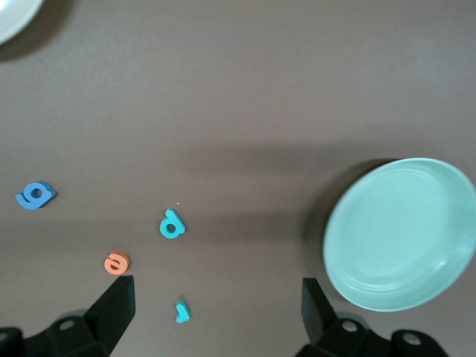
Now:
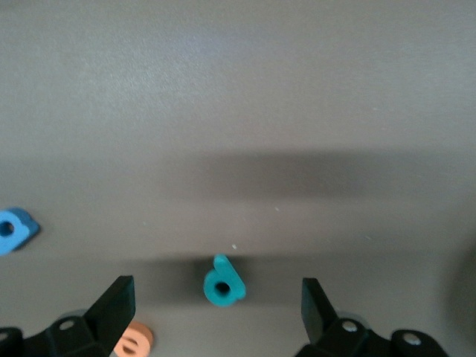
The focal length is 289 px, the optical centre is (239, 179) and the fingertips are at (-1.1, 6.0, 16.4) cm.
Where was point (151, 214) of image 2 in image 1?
[127, 184]
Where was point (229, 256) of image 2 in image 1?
[175, 209]
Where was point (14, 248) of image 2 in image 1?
[41, 205]
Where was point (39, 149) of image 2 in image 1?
[57, 143]
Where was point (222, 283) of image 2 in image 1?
[170, 225]
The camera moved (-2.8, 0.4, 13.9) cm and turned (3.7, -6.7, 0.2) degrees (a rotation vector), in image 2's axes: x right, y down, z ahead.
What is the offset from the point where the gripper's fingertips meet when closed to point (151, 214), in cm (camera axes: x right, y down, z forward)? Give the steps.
Same point in image 1: (127, 184)
Lens distortion: small
Without the rotation = (127, 184) rotated by (-3.7, 6.7, -0.2) degrees = (164, 203)
Shift in x = 164 − 151 = 13 px
Pixels from centre = 164 − 239 = -75 px
Depth = (focal length × move right − pixels from centre × move ahead) / shift = (289 × (-2.8) − (-75) × 13.9) / 13 = (-809.2 − (-1042.5)) / 13 = 233.3 / 13 = 17.9 cm
Right of the camera = (x − centre x) × depth / focal length = (151 − 239) × 17.9 / 289 = -5.5 cm
Down from the camera = (y − centre y) × depth / focal length = (214 − 179) × 17.9 / 289 = 2.2 cm
Offset = (right, down, depth) − fingertips = (-5.5, 2.2, 17.9) − (-1.1, 6.0, 16.4) = (-4.4, -3.8, 1.5) cm
Between the fingers? no
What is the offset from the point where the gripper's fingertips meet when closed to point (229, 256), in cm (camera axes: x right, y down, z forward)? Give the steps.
Same point in image 1: (175, 209)
Lens distortion: small
Without the rotation = (175, 209) rotated by (-3.7, 6.7, -0.2) degrees = (209, 227)
Shift in y = 227 − 256 = -29 px
Pixels from centre = 227 − 179 = 48 px
Depth = (focal length × move down − pixels from centre × move ahead) / shift = (289 × 0.4 − 48 × 13.9) / (-29) = (115.6 − 667.2) / (-29) = -551.6 / (-29) = 19.0 cm
Right of the camera = (x − centre x) × depth / focal length = (229 − 239) × 19.0 / 289 = -0.7 cm
Down from the camera = (y − centre y) × depth / focal length = (256 − 179) × 19.0 / 289 = 5.1 cm
Offset = (right, down, depth) − fingertips = (-0.7, 5.1, 19.0) − (-1.1, 6.0, 16.4) = (0.4, -0.9, 2.6) cm
Between the fingers? no
